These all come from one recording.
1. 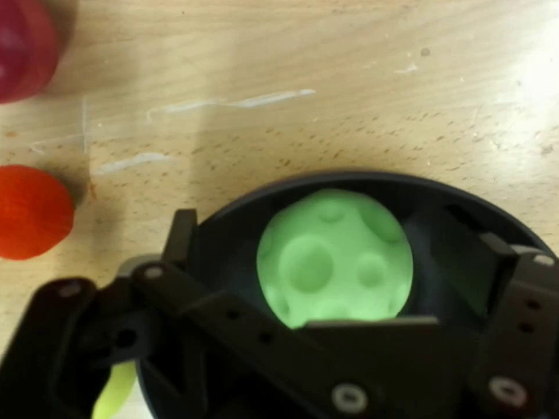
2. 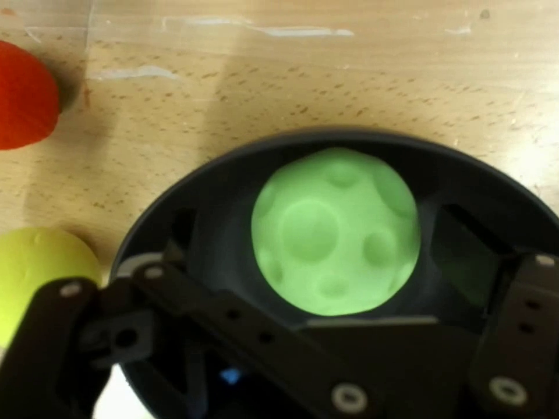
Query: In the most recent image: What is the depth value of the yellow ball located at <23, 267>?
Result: 18.1 cm, roughly.
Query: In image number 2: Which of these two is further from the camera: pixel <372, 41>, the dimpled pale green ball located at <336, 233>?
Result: The more distant is pixel <372, 41>.
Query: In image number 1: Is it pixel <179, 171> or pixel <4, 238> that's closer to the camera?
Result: Pixel <4, 238>, by the look of it.
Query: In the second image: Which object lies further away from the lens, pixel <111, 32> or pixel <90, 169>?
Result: That would be pixel <90, 169>.
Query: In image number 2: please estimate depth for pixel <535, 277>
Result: 10.6 cm or so.
